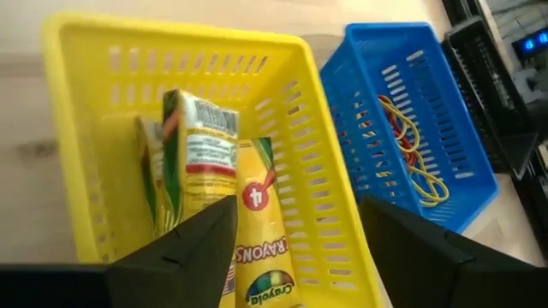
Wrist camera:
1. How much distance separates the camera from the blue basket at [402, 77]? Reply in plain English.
252 millimeters or so.
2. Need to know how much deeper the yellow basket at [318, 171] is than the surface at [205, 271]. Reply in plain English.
The yellow basket at [318, 171] is farther by 80 millimeters.
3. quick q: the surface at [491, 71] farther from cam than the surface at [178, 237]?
Yes.
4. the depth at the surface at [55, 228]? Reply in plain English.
123 millimeters from the camera.
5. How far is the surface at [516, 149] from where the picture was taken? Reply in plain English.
Roughly 302 millimeters from the viewpoint.
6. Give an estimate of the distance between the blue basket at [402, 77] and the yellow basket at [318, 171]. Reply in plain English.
159 millimeters or so.
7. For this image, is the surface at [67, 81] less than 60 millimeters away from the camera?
No.
